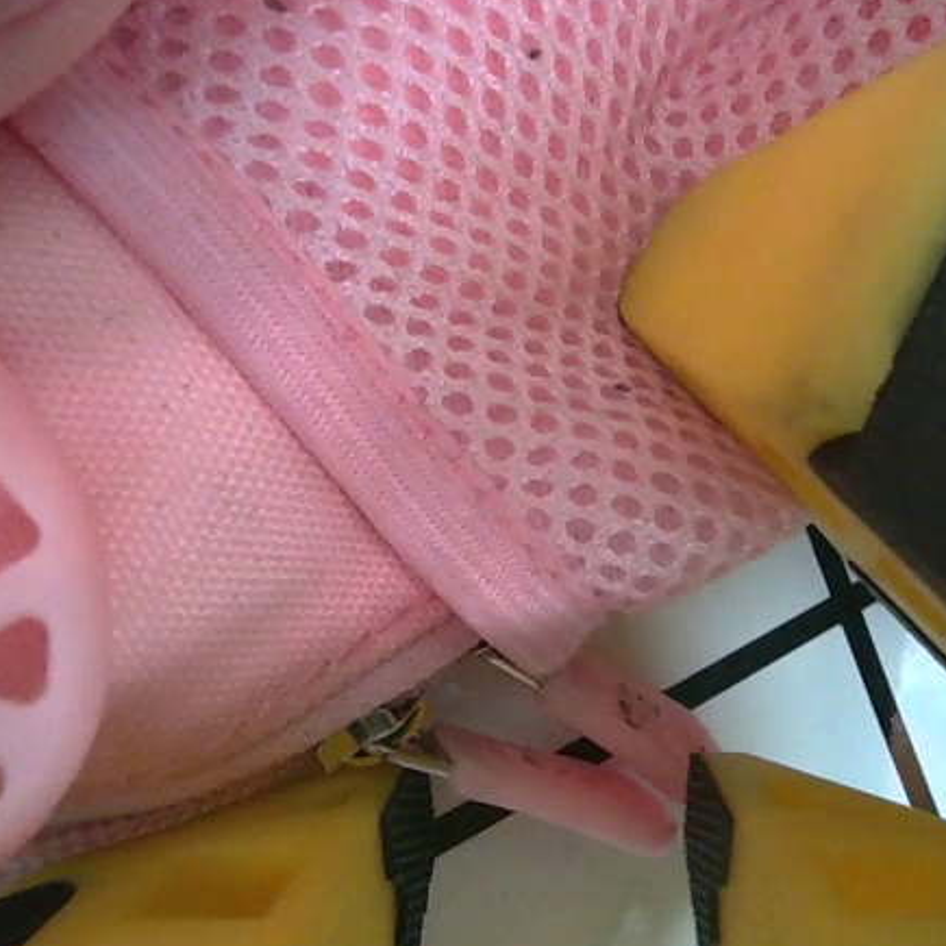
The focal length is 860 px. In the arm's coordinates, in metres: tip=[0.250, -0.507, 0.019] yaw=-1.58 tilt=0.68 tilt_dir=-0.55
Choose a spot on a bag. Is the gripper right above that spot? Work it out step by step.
Bag: at (259, 407)
Where the gripper would land: (556, 792)
Offset right in the picture ~ -0.034 m
Offset up in the picture ~ 0.035 m
Picture right, in the arm's axes = (cos(yaw), sin(yaw)) = (cos(-1.58), sin(-1.58)) = (-0.009, -1.000)
Picture up, in the arm's axes = (-sin(yaw), cos(yaw)) = (1.000, -0.009)
Move = offset right * picture right + offset up * picture up = -0.034 * (-0.009, -1.000) + 0.035 * (1.000, -0.009) = (0.035, 0.034) m
New position = tip + move = (0.250, -0.507) + (0.035, 0.034) = (0.285, -0.473) m
Length of the move = sqrt(0.035**2 + 0.034**2) = 0.049 m
Lined up (within 0.02 m)? 0.049 >= 0.02, so no
